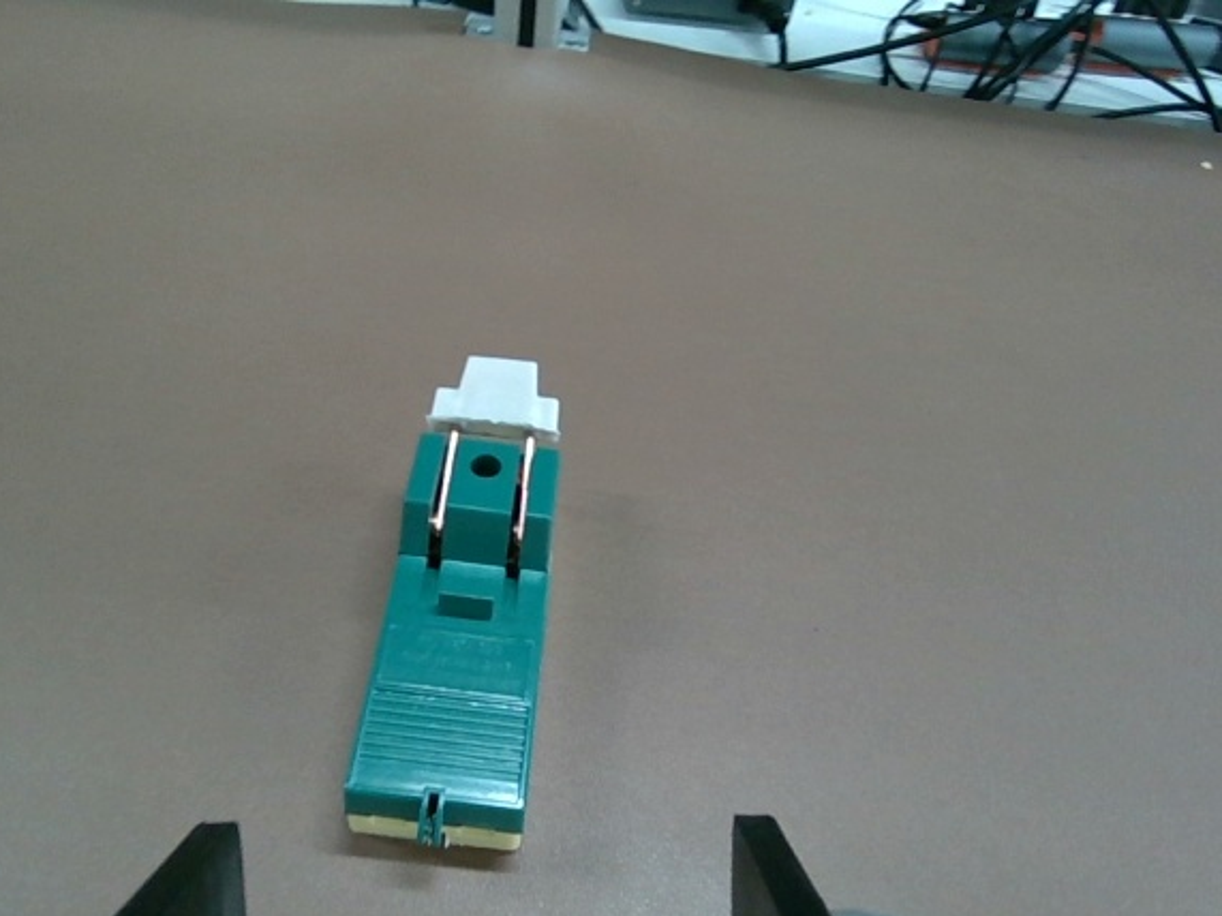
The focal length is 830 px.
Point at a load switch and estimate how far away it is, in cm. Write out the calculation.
Location: (463, 621)
Edges: (430, 846), (482, 356)
Size in the image = sqrt((482 - 430)^2 + (846 - 356)^2) = 493 px
Physical size: about 14.2 cm
Distance from the camera = focal length * physical size / size in the image = 830 * 14.2 / 493 = 23.9 cm
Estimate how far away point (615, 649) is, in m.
0.25
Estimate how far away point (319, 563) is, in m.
0.26
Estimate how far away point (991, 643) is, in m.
0.27
